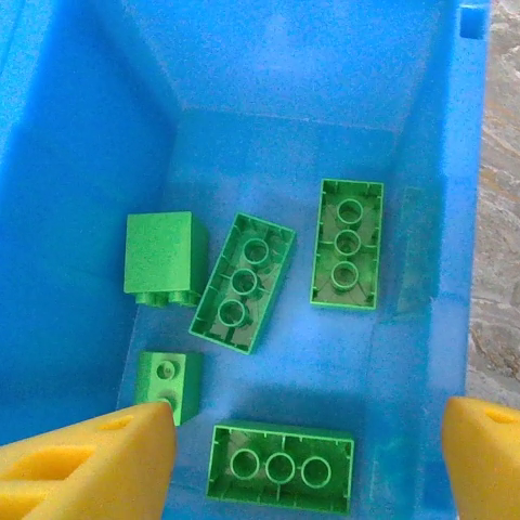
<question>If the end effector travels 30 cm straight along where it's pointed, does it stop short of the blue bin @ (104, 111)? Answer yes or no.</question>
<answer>no</answer>
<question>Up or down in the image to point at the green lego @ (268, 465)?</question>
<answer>down</answer>
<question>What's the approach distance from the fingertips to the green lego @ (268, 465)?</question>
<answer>5.8 cm</answer>
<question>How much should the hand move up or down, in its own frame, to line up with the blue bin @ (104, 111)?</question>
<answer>5.4 cm up</answer>
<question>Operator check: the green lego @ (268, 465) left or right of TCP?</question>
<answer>left</answer>
